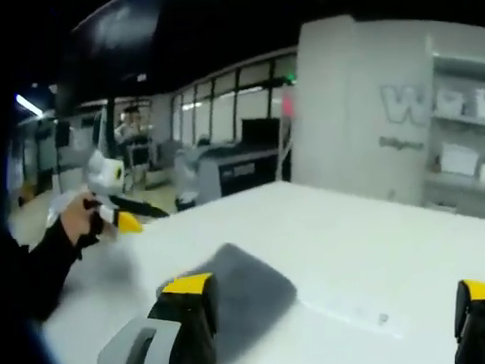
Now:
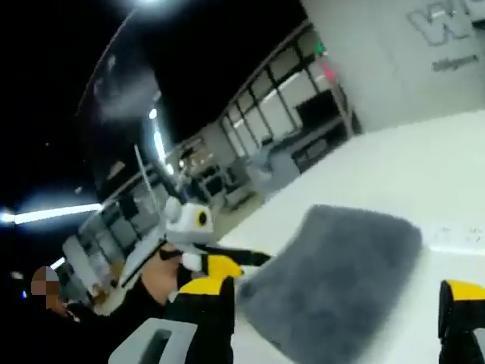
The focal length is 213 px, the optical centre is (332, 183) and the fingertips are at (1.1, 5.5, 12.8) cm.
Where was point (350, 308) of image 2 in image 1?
[237, 326]
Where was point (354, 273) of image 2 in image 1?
[245, 304]
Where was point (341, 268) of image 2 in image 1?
[237, 297]
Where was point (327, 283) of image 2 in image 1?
[227, 304]
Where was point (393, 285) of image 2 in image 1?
[267, 320]
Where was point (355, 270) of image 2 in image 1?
[246, 302]
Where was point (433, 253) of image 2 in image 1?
[302, 307]
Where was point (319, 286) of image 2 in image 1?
[220, 304]
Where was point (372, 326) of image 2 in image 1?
[247, 343]
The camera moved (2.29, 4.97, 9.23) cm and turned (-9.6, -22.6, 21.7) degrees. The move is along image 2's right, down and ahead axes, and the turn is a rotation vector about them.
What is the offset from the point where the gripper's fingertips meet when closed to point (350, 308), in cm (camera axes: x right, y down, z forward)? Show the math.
In image 1: (237, 326)
Lens distortion: too large to triangulate
Estimated depth ≈ 16.1 cm
Right of the camera ≈ 1.5 cm
Down from the camera ≈ 10.8 cm
Offset = (right, down, depth) - fingertips = (1.5, 10.8, 16.1) - (1.1, 5.5, 12.8) = (0.4, 5.3, 3.3) cm
Between the fingers? no
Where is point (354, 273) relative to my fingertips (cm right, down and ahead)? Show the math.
In image 1: (245, 304)
Lens distortion: too large to triangulate
Estimated depth ≈ 19.3 cm
Right of the camera ≈ 2.1 cm
Down from the camera ≈ 8.7 cm
Offset = (right, down, depth) - fingertips = (2.1, 8.7, 19.3) - (1.1, 5.5, 12.8) = (1.0, 3.2, 6.5) cm
Between the fingers? no
